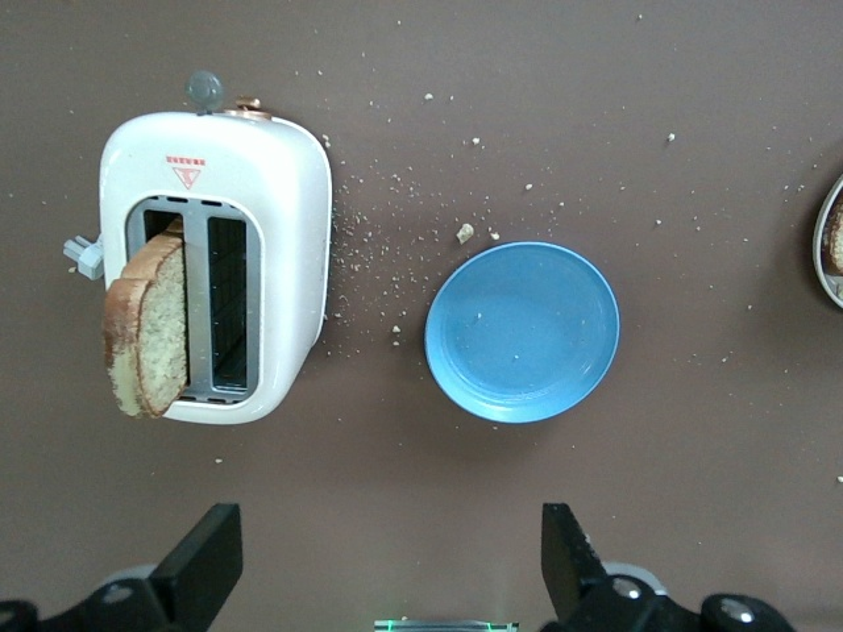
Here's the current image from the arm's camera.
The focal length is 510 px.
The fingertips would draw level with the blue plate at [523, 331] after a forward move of 37.6 centimeters.
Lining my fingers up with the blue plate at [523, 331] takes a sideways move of 11.2 centimeters right.
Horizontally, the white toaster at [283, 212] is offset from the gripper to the left.
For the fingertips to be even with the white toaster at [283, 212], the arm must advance 18.2 centimeters.
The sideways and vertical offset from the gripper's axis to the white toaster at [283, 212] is 8.4 centimeters left and 11.9 centimeters up.
